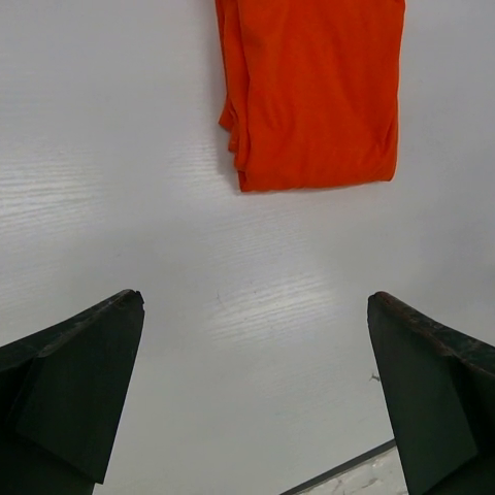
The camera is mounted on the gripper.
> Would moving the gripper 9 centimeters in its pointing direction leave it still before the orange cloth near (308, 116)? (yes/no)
yes
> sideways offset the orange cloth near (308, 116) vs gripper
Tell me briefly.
3.5 centimeters to the right or so.
